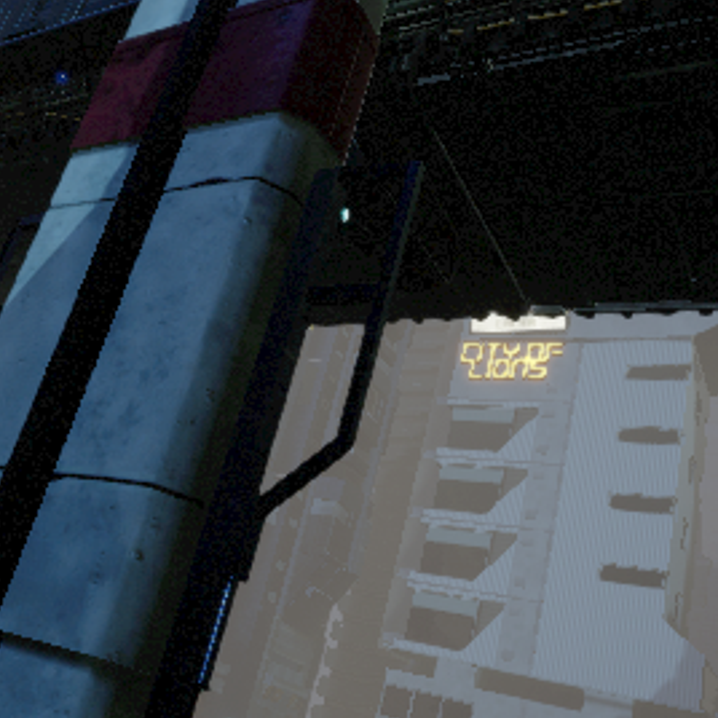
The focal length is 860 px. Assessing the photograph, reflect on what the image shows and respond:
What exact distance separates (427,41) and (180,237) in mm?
3530

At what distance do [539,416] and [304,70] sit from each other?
248ft

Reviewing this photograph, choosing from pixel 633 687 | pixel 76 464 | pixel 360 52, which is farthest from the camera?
pixel 633 687

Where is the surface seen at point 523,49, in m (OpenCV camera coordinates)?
(1.31, -2.53, 7.28)

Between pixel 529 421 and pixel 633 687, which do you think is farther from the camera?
pixel 529 421

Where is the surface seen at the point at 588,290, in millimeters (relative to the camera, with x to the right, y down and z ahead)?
(2591, -774, 10289)

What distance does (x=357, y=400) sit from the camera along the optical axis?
4.51m

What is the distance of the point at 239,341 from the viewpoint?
4.87m

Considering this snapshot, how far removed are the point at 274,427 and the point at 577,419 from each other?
75312 millimetres

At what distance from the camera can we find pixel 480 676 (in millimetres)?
71169

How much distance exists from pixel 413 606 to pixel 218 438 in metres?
74.5

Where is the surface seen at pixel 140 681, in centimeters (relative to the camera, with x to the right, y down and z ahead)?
(-112, 164, 419)

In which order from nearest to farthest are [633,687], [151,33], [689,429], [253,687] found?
[151,33] → [633,687] → [253,687] → [689,429]

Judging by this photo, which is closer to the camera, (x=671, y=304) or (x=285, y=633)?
(x=671, y=304)

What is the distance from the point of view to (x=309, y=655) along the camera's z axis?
78319 millimetres

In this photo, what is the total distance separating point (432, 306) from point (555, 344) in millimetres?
72215

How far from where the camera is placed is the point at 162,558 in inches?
170

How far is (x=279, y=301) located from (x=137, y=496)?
56.4 inches

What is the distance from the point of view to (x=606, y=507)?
7244 centimetres

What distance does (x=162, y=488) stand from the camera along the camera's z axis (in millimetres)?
4417

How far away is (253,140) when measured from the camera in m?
5.42

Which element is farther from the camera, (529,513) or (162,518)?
(529,513)

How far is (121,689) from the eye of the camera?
4.09m
